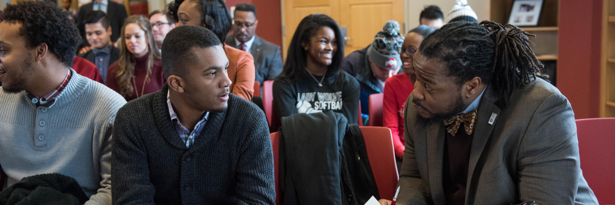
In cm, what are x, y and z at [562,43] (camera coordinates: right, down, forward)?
(233, -54, 402)

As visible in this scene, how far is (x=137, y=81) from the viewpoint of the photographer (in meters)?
3.09

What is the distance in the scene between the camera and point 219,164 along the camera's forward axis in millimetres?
1505

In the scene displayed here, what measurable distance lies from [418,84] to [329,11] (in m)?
5.51

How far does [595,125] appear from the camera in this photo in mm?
1739

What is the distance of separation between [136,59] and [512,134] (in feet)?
8.98

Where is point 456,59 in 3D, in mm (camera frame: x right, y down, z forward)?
(429, -125, 1270)

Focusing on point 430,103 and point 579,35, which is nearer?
point 430,103

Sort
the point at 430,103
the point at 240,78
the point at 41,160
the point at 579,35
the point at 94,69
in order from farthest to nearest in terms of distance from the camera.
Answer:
1. the point at 579,35
2. the point at 94,69
3. the point at 240,78
4. the point at 41,160
5. the point at 430,103

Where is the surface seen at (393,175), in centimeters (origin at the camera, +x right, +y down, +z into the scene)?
(36, 31, 186)

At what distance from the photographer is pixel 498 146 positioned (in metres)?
1.29

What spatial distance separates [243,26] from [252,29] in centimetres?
13

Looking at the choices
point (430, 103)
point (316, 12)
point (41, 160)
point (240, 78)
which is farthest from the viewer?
point (316, 12)

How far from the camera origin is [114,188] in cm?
147

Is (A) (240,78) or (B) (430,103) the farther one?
(A) (240,78)

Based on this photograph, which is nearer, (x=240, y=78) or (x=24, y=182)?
(x=24, y=182)

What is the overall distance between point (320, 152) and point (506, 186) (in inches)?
29.7

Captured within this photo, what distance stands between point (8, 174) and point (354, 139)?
1374mm

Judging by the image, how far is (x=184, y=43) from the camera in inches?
56.7

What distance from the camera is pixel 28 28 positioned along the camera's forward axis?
5.33 feet

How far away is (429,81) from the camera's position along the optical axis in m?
1.31

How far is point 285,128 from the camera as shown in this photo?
6.18ft

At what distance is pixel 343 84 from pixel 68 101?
1.57 m
